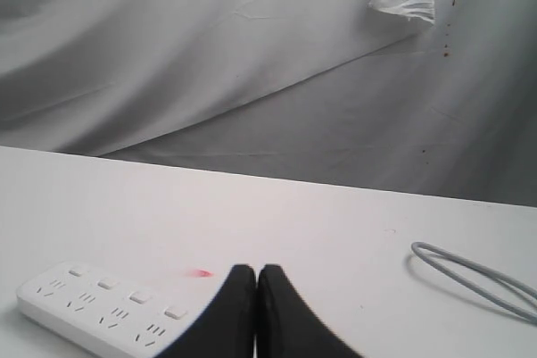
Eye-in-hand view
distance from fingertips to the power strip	299 millimetres.
